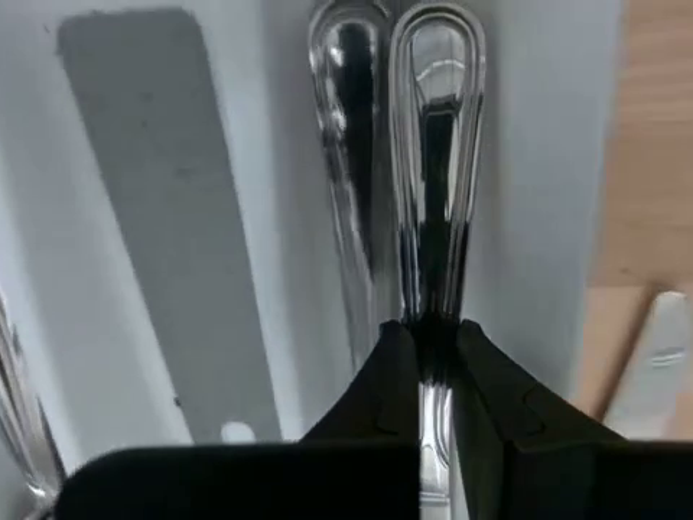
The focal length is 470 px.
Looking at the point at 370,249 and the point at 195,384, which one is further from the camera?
the point at 195,384

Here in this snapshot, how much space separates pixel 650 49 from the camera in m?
0.106

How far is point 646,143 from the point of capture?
116 mm

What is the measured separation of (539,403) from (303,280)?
0.078 metres

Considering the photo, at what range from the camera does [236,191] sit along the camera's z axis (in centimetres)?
12.4

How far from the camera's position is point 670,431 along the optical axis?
0.158m

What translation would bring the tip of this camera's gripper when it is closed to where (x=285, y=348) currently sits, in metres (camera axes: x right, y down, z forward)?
(-0.036, 0.007, 0.036)

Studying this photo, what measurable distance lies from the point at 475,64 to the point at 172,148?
0.248 ft

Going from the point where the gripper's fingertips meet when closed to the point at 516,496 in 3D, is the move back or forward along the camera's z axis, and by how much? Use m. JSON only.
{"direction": "back", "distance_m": 0.056}

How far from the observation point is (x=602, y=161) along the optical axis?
0.118m

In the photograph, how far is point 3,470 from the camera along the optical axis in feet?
0.503

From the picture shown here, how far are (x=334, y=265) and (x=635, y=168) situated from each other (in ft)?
0.276

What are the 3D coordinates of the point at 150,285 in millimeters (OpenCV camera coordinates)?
(-57, 7, 139)

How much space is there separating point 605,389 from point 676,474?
0.447ft

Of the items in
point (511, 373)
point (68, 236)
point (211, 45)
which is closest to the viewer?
point (511, 373)

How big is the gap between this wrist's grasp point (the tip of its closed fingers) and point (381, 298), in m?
0.023

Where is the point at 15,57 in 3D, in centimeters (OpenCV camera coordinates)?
(-7.4, -4.6, 10.9)

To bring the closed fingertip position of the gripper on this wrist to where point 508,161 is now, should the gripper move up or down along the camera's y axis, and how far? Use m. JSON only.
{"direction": "up", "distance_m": 0.044}

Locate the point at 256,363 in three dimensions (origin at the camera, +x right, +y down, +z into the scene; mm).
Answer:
(-28, 33, 150)

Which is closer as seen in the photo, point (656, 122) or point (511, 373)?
point (511, 373)

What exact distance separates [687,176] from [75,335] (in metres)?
0.176

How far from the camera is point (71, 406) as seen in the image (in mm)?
145

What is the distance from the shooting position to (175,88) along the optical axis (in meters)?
0.113

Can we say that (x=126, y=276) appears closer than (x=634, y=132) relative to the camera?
No

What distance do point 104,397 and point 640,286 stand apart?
0.167 m

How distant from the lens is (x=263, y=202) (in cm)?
12.4

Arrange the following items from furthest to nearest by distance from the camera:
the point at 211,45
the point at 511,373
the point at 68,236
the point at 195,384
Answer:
1. the point at 195,384
2. the point at 68,236
3. the point at 211,45
4. the point at 511,373
